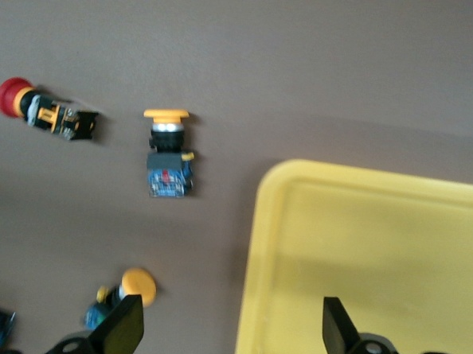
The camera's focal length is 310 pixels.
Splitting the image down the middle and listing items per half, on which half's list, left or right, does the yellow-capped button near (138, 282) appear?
left

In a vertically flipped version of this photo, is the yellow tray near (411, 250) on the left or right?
right

